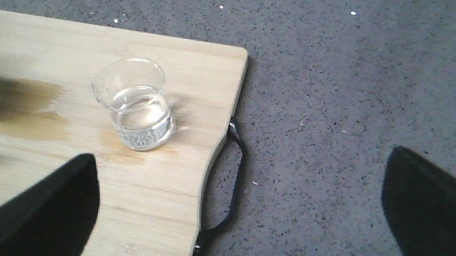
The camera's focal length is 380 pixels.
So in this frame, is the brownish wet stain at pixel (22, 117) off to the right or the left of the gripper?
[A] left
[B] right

[A] left

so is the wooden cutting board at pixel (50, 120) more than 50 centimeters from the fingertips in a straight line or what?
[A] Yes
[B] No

[B] No

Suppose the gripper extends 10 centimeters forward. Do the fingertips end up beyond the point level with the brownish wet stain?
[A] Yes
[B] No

[B] No

